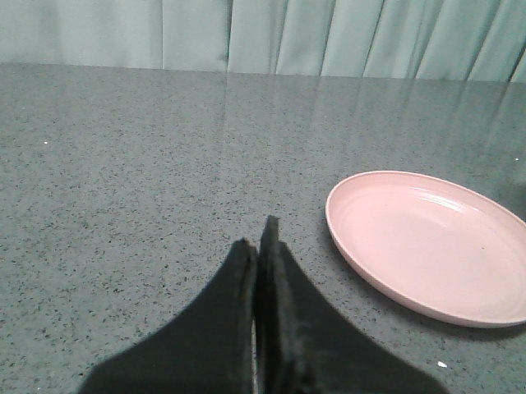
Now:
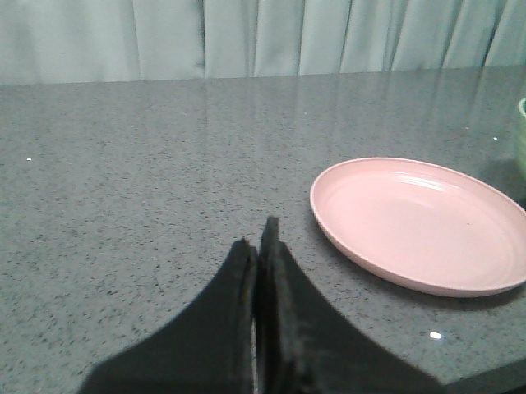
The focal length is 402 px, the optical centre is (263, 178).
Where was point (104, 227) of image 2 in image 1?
[116, 221]
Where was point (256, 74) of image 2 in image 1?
[278, 71]
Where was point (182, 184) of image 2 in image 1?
[196, 181]
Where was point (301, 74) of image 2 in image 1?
[323, 75]
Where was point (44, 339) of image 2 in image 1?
[48, 335]
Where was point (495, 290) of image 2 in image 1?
[507, 324]
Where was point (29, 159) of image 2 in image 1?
[45, 143]
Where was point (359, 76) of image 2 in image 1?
[382, 82]
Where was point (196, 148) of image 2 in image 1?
[213, 144]
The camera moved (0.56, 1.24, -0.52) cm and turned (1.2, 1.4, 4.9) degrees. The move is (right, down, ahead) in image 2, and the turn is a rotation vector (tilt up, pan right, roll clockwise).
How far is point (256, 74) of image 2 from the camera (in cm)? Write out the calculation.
Match in image 1: (278, 71)
Lens distortion: small
Corrected for the turn = (278, 71) rotated by (-1.2, -1.4, -4.9) degrees = (259, 80)
Parallax in y = 80 - 74 = 6 px, too small to triangulate
Depth ~ 80.1 cm
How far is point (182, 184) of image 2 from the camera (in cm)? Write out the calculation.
Match in image 1: (196, 181)
Lens distortion: small
Corrected for the turn = (196, 181) rotated by (-1.2, -1.4, -4.9) degrees = (187, 196)
Parallax in y = 196 - 184 = 12 px
Pixels from centre = 196 - 178 = 18 px
Depth = (focal length * move down - pixels from centre * move ahead) / parallax = (402 * 1.24 - 18 * (-0.52)) / 12 = (498.48 - (-9.36)) / 12 = 507.84 / 12 = 42.3 cm
